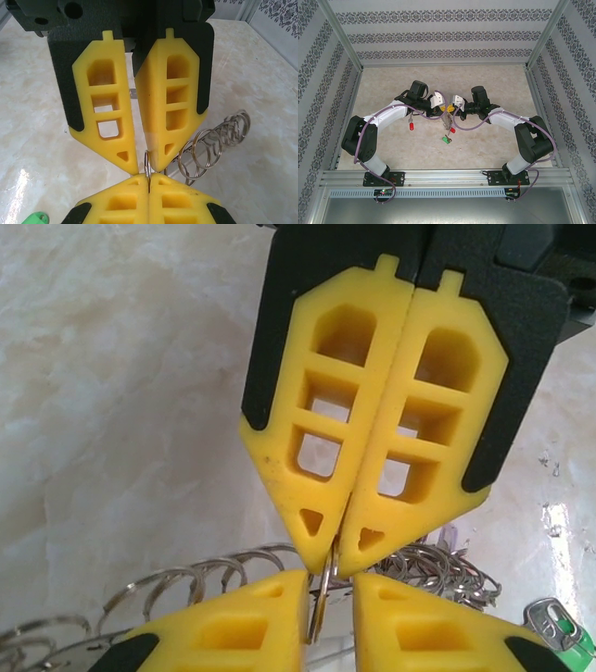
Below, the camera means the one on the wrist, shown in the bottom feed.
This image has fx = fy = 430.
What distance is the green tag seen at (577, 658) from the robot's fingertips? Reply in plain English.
The separation between the fingertips and the green tag seen at (577, 658) measures 7 inches.
